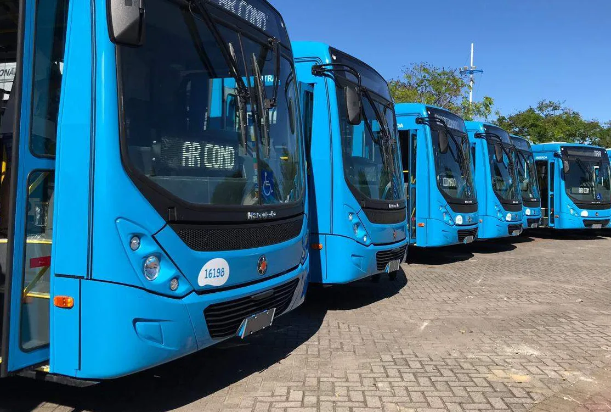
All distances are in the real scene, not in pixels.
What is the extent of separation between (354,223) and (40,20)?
415 cm

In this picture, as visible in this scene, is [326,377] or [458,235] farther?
[458,235]

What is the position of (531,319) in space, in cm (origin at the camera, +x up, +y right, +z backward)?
(-146, 290, -705)

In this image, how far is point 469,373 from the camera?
16.4 ft

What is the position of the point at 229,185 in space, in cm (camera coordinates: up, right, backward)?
(15, -57, -411)

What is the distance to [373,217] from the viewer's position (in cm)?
698

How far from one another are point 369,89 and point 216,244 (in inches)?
167

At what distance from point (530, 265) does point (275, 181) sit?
30.1 feet

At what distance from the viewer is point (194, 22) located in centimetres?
397

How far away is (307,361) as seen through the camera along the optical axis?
525cm

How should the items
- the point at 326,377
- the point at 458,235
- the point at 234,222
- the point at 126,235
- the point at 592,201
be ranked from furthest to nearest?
the point at 592,201 > the point at 458,235 > the point at 326,377 > the point at 234,222 > the point at 126,235

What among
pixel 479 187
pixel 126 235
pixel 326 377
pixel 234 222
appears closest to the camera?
pixel 126 235

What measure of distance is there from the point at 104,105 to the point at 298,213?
7.07ft

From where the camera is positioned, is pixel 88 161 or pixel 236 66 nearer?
pixel 88 161

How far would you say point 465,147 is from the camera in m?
11.9

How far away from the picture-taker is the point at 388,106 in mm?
8039

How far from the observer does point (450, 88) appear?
26.2 meters

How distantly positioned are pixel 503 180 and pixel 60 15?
1254 centimetres

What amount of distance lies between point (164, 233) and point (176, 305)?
0.47 metres

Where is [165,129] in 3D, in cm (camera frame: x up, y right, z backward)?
(52, -95, -375)

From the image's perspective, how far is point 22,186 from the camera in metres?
3.38

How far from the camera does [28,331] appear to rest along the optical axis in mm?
3521

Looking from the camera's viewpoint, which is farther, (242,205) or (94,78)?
(242,205)
